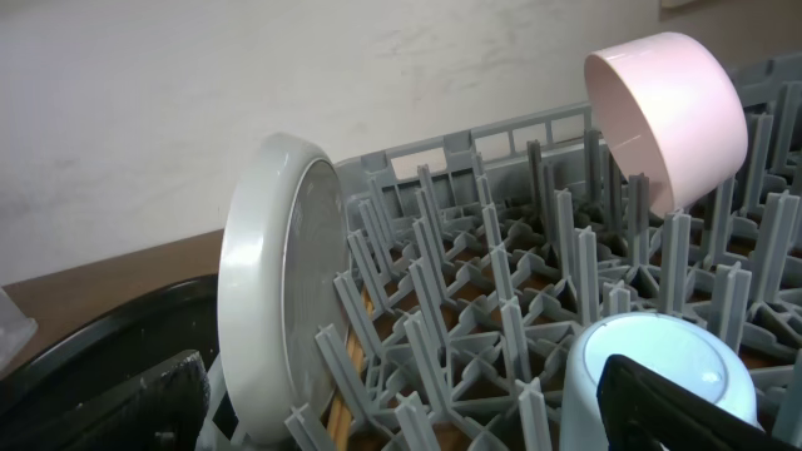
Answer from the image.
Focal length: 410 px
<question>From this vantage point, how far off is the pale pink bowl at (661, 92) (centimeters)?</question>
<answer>Depth: 22.0 cm.</answer>
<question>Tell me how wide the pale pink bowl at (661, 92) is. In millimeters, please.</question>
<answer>Looks like 90 mm.</answer>
